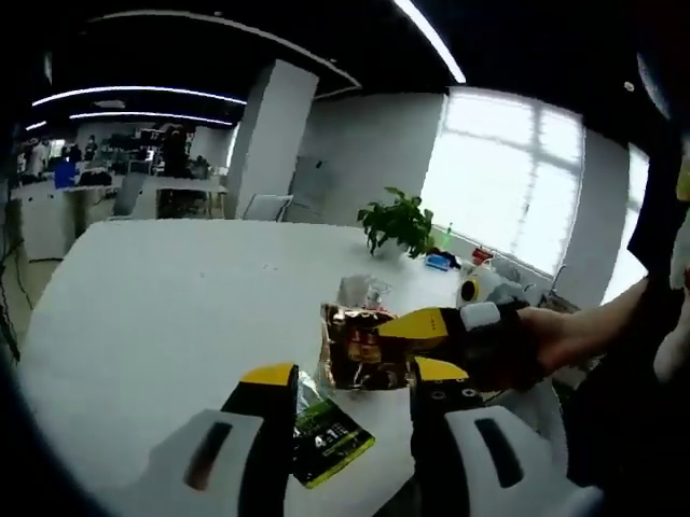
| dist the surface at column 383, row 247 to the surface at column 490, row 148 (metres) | 2.0 |
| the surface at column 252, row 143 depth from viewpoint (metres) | 2.4 |
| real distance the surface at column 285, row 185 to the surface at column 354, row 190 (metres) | 1.0 |
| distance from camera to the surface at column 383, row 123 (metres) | 2.7 |
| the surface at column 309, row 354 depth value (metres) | 0.4 |
